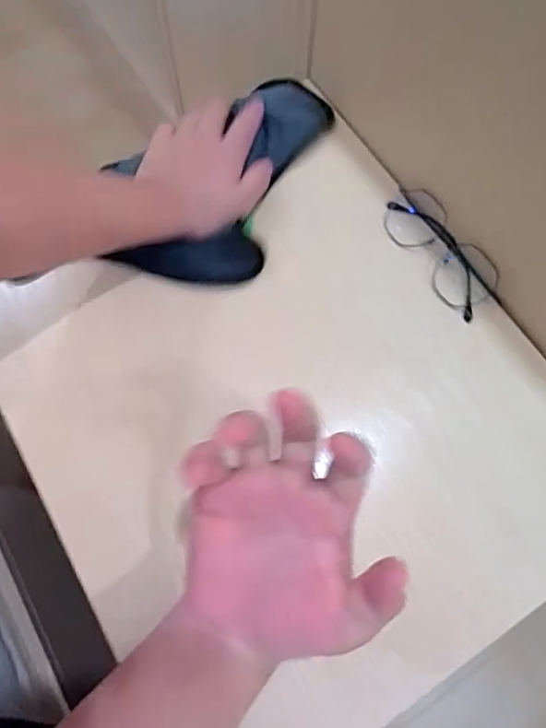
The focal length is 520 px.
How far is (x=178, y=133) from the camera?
0.47 metres

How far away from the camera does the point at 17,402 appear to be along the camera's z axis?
41.2 centimetres

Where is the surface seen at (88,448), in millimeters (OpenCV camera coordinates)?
(-145, 66, 406)

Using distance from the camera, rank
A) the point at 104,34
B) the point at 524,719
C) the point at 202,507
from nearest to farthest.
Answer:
the point at 202,507 < the point at 524,719 < the point at 104,34

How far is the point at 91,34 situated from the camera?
126.2 cm

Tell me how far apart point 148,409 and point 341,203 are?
255mm

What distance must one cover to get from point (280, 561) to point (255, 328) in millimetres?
216

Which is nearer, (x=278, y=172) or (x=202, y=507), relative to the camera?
(x=202, y=507)

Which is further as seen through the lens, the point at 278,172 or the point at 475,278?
the point at 278,172

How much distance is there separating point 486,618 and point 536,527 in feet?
0.25

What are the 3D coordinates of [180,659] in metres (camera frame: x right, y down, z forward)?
(-0.049, 0.156, 0.273)

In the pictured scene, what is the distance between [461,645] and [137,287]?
1.221ft

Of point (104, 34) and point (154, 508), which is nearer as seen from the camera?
point (154, 508)

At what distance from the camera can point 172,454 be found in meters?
0.41

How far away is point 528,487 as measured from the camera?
0.40 metres

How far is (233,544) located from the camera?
28.8cm

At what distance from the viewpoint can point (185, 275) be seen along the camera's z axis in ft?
1.48

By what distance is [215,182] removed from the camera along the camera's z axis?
1.443 feet

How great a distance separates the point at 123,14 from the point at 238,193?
3.384ft

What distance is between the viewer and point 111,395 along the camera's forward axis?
16.67 inches

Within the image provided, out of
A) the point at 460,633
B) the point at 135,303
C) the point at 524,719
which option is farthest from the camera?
the point at 524,719

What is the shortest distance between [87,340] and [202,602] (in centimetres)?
24.5

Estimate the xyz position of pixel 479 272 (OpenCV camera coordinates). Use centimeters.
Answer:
(17.7, -7.9, 44.4)
